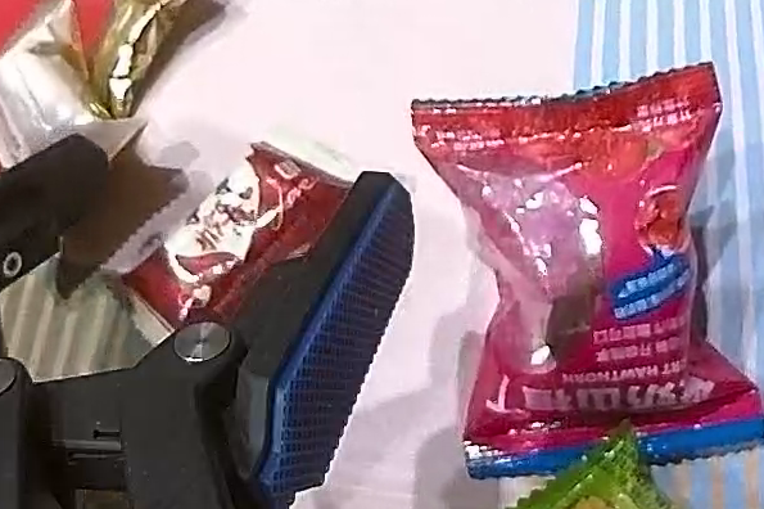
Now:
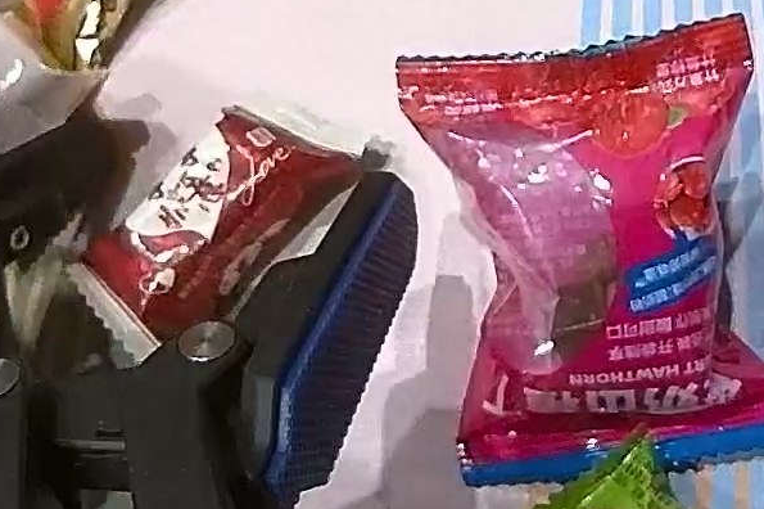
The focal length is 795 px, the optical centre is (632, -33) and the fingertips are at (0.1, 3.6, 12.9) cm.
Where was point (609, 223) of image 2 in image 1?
[596, 243]
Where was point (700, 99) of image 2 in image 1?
[674, 136]
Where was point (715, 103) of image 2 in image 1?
[688, 140]
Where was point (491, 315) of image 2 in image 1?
[494, 325]
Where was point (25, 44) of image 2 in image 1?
[69, 86]
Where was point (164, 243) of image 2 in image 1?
[201, 263]
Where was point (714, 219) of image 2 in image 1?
[687, 240]
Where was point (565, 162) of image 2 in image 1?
[558, 190]
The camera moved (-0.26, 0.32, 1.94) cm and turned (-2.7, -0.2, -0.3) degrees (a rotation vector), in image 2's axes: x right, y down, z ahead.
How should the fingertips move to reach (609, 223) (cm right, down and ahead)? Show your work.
In image 1: (596, 243)
Lens distortion: too large to triangulate
Estimated depth: about 11.3 cm
Right of the camera: about -0.3 cm
Down from the camera: about 3.8 cm
From the fingertips = (right, down, depth) - fingertips = (-0.3, 3.8, 11.3) - (0.1, 3.6, 12.9) = (-0.4, 0.2, -1.6) cm
Between the fingers? yes
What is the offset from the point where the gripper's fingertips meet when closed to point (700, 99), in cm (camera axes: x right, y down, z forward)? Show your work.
In image 1: (674, 136)
Lens distortion: small
Without the rotation = (674, 136) rotated by (2.7, 0.2, 0.3) degrees = (676, 97)
Disparity in x = 676 - 700 = -24 px
Pixels from centre = 676 - 632 = 44 px
Depth = (focal length * move right - pixels from centre * move ahead) / disparity = (795 * (-0.26) - 44 * 1.94) / (-24) = (-206.7 - 85.36) / (-24) = -292.06 / (-24) = 12.2 cm
Right of the camera = (x - centre x) * depth / focal length = (700 - 632) * 12.2 / 795 = 1.0 cm
Down from the camera = (y - centre y) * depth / focal length = (99 - (-33)) * 12.2 / 795 = 2.0 cm
From the fingertips = (right, down, depth) - fingertips = (1.0, 2.0, 12.2) - (0.1, 3.6, 12.9) = (0.9, -1.6, -0.7) cm
Between the fingers? maybe
